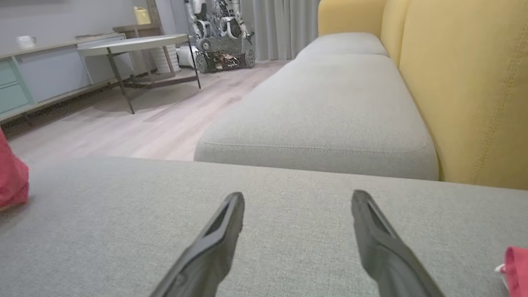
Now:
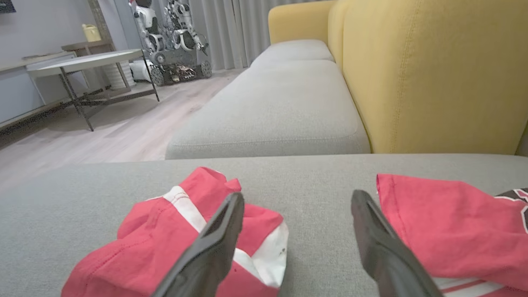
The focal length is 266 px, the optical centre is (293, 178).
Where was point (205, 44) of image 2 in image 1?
[251, 33]
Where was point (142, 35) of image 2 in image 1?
[191, 21]
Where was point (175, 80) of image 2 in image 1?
[219, 68]
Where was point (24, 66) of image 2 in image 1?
[75, 44]
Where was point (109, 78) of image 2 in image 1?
[156, 62]
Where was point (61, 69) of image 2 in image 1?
[108, 50]
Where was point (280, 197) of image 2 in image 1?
[334, 247]
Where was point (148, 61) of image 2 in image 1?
[194, 48]
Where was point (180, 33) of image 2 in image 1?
[227, 21]
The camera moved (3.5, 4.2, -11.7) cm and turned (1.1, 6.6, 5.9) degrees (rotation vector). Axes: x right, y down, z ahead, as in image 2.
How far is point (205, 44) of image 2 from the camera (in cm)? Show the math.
Same point in image 1: (251, 33)
Lens distortion: small
Corrected for the turn = (251, 33) rotated by (-1.1, -6.6, -5.9) degrees = (205, 42)
Parallax in y = 42 - 44 = -2 px, too small to triangulate
Estimated depth ~ 320.0 cm
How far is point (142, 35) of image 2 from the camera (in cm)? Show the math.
Same point in image 1: (191, 21)
Lens distortion: small
Corrected for the turn = (191, 21) rotated by (-1.1, -6.6, -5.9) degrees = (139, 33)
Parallax in x = 139 - 142 = -3 px, too small to triangulate
Estimated depth ~ 319.4 cm
